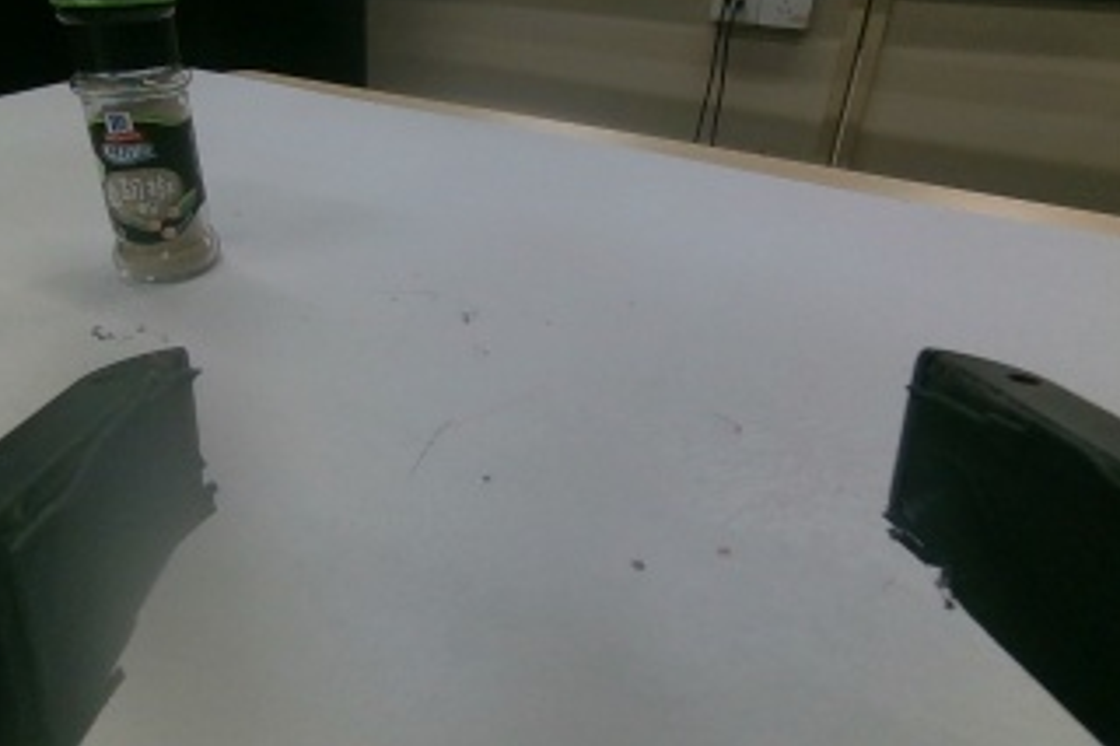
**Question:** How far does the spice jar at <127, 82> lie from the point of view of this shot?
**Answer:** 10.7 inches

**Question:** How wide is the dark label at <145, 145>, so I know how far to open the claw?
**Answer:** 1.3 inches

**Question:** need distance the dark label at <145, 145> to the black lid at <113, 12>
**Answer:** 1.8 inches

